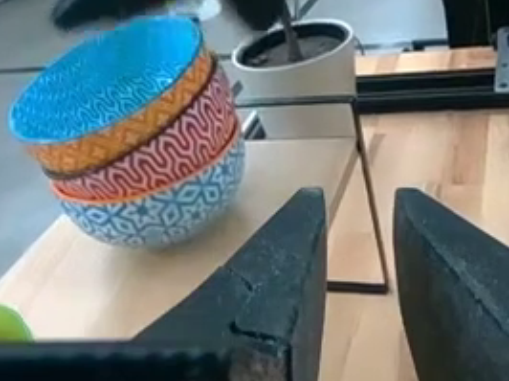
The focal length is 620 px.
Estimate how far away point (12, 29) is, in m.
4.851
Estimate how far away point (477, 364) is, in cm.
6.7
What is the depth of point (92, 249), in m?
0.394
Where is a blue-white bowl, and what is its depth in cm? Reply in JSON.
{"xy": [155, 221], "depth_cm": 34.0}
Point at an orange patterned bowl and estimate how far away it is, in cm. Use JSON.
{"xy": [180, 150], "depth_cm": 33.1}
